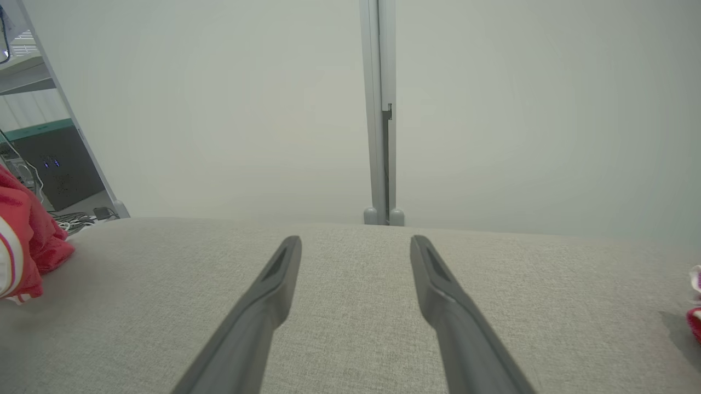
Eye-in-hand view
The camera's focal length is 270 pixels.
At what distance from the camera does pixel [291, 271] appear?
0.090 metres

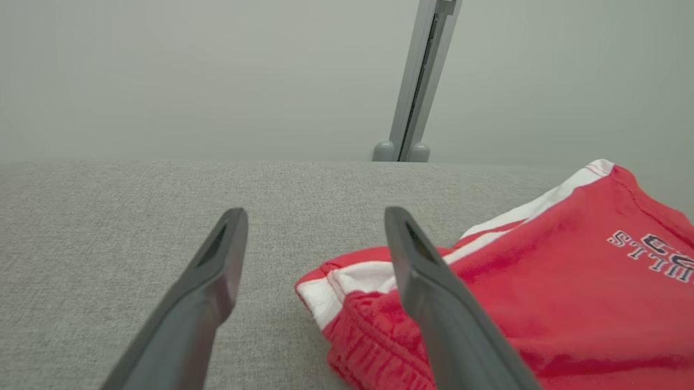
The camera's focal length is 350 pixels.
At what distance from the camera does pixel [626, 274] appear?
0.213 metres

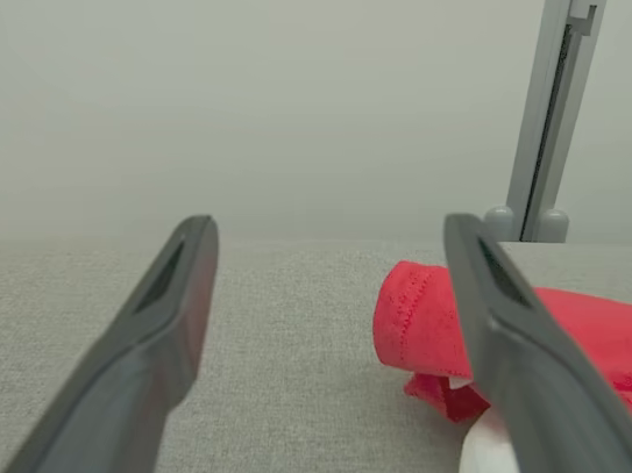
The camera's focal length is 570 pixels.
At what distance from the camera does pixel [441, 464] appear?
0.249 metres

